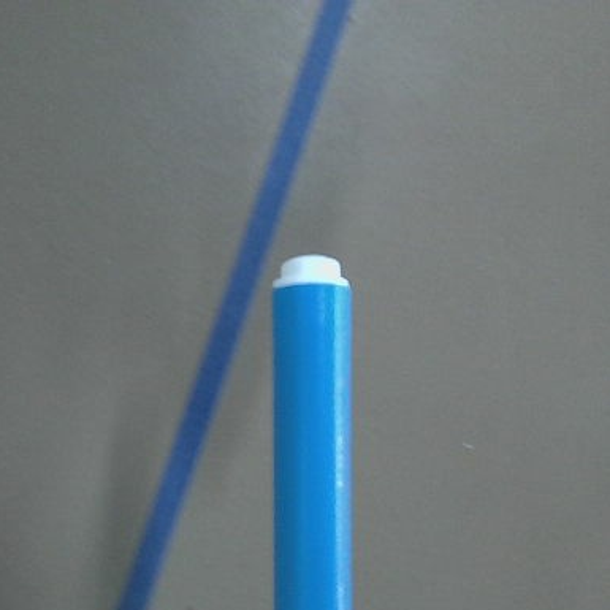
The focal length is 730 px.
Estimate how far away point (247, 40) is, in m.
0.248
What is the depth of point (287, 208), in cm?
25.1
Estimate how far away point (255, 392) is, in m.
0.252
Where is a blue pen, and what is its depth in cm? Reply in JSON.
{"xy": [312, 331], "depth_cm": 12.9}
